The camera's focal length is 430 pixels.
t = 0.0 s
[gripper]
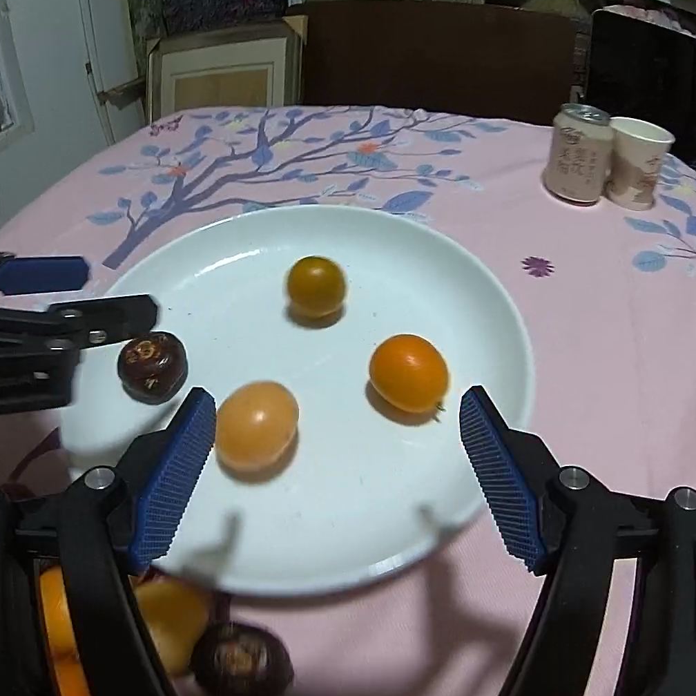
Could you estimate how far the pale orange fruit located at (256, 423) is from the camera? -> 17.6 cm.
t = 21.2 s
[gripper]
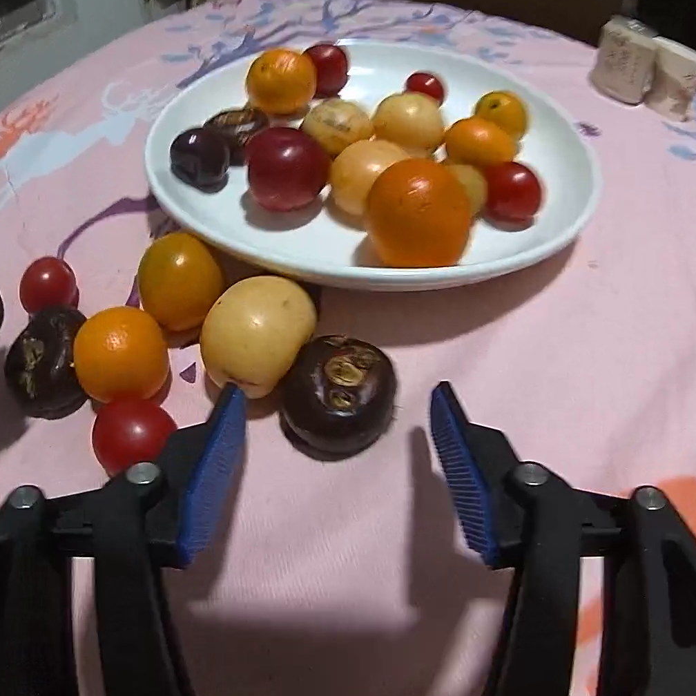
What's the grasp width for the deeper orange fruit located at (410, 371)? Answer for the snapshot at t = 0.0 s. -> 4.4 cm.
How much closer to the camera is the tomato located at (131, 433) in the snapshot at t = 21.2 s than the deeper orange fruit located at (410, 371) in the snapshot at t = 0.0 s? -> 7.8 cm.
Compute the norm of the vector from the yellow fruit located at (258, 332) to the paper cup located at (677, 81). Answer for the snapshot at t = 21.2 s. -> 49.0 cm.
